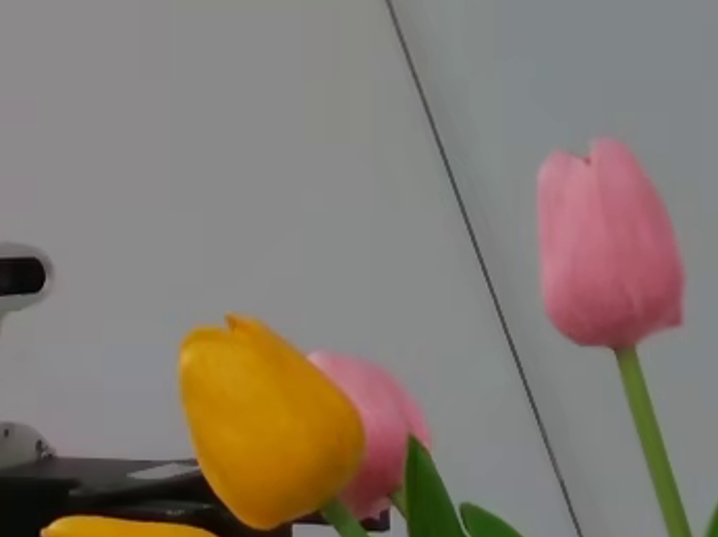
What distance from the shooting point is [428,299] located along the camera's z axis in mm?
828

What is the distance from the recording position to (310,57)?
2.635 feet

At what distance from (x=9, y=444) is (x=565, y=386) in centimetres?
40.3

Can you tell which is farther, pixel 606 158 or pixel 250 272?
pixel 250 272

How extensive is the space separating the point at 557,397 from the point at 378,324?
0.122 m

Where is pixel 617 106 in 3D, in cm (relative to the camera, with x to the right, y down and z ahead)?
(14.5, -9.2, 73.4)

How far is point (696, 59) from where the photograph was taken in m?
0.672

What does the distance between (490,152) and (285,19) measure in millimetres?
153

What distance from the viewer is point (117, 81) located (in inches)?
30.14

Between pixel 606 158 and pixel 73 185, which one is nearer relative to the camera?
pixel 606 158

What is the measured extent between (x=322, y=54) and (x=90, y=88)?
5.83 inches

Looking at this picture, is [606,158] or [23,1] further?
[23,1]

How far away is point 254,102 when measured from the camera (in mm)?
792

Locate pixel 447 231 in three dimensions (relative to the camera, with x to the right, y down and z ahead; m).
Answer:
(0.056, -0.024, 0.831)

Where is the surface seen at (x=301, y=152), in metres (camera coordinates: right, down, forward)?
(-0.035, -0.073, 0.802)

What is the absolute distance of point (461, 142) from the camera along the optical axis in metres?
0.818

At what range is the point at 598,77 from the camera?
73.7cm

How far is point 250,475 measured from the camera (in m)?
0.265

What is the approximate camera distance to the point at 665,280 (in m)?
0.270

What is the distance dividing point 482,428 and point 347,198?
17.1 cm

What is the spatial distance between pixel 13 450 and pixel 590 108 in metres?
0.384
